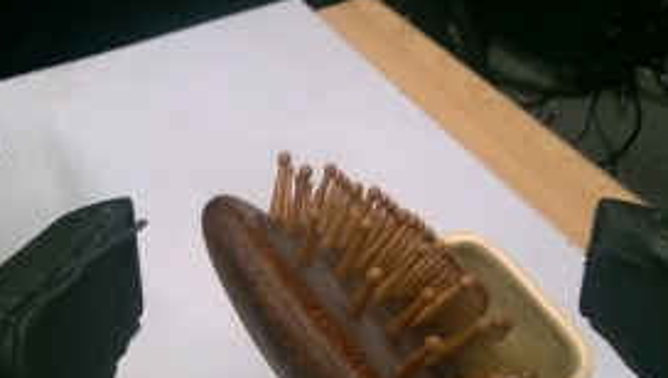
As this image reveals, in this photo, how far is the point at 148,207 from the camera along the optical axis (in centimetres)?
39.2

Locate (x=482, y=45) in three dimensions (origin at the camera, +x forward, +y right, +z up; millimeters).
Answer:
(1551, 427, 414)

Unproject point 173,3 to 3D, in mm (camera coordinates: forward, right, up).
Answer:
(1096, -335, 385)

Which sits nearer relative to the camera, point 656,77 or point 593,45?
point 593,45

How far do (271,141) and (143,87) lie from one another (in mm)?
142

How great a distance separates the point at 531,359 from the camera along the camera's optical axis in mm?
232

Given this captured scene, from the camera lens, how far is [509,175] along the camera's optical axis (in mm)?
444

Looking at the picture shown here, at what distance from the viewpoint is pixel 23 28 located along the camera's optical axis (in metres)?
0.92

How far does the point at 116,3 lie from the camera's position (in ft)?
3.32

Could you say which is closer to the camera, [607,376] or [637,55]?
[607,376]

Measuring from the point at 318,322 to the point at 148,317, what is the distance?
10.59 inches

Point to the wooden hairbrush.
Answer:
(349, 325)

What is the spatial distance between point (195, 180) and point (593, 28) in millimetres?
1398

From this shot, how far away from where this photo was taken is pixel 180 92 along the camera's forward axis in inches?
19.03

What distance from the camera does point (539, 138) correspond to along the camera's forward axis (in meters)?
0.48

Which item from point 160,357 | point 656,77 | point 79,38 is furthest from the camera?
point 656,77

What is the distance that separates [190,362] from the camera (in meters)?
0.31

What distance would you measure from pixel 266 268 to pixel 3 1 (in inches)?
39.42
